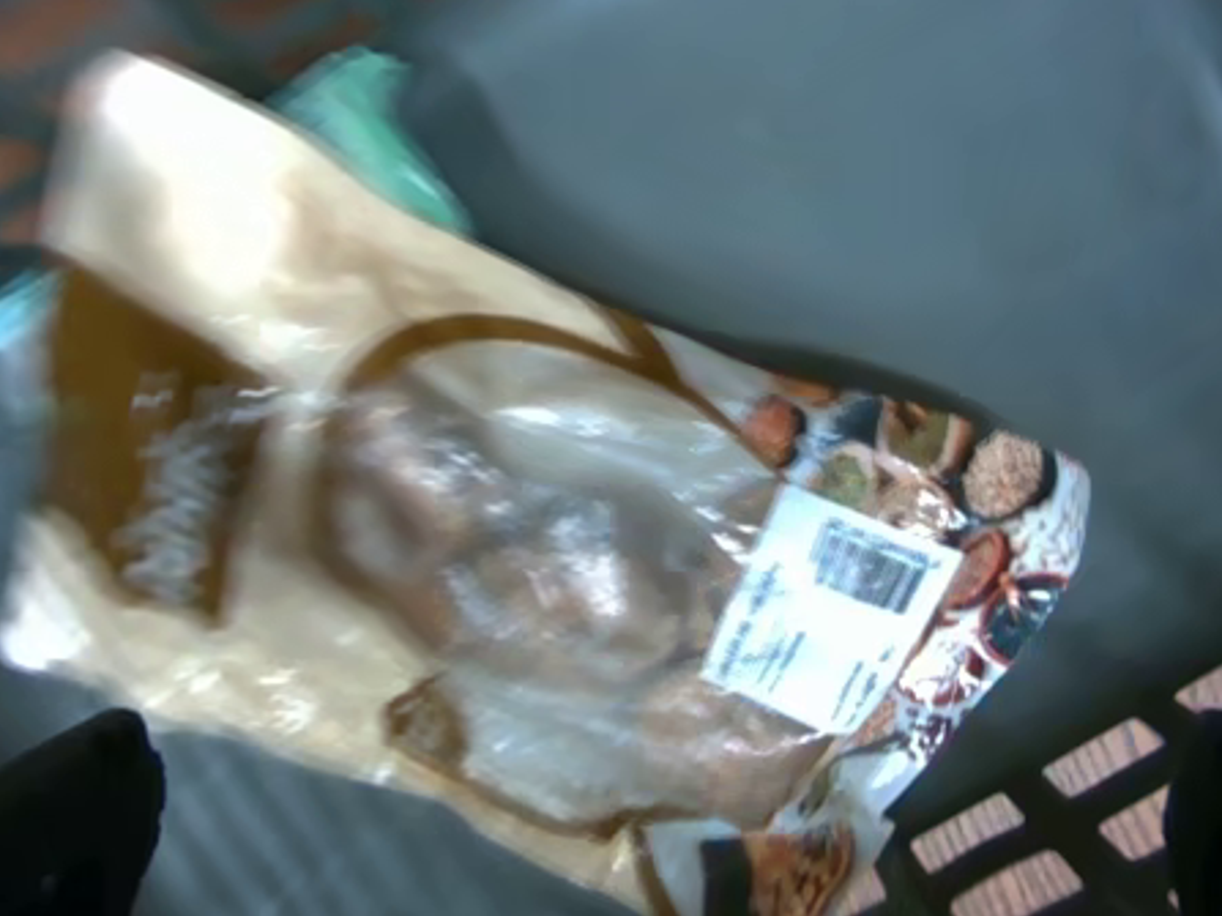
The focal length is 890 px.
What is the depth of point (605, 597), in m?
0.191
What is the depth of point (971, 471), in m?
0.184
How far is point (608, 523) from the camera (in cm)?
18.8
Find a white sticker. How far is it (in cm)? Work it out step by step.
Position in the image: (843, 586)
Edge pixels: (785, 713), (872, 521)
Span in pixels = √((872 − 785)² + (713 − 521)²) = 211 px
Actual span ≈ 4.7 cm
Distance from the camera = focal length × actual span / span in pixels = 890 × 4.7 / 211 = 19.8 cm
